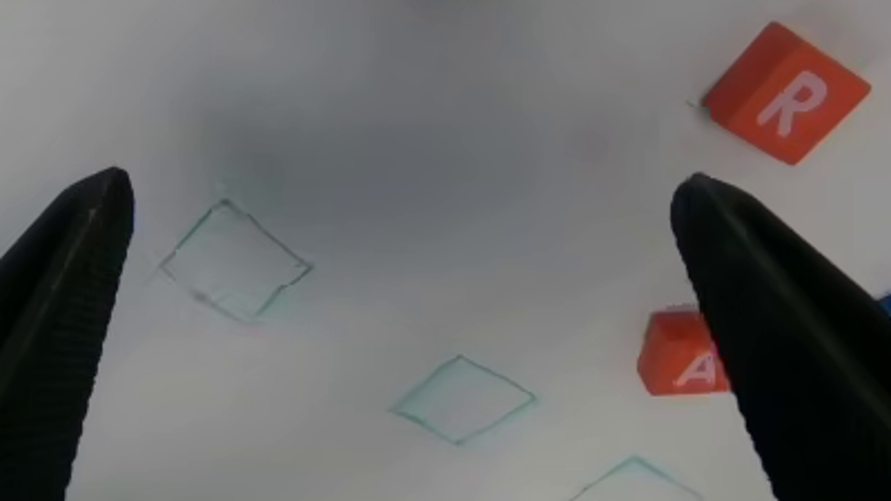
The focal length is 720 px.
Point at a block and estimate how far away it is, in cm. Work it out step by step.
Location: (787, 92)
Endpoints: (735, 62), (831, 130)
Size in the image = √((831 − 735)² + (130 − 62)²) = 118 px
True size ≈ 3.3 cm
Distance = focal length × true size ÷ size in the image = 720 × 3.3 ÷ 118 = 20.1 cm
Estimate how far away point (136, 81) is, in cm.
20.3
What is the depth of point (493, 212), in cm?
23.4
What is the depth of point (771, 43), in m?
0.196
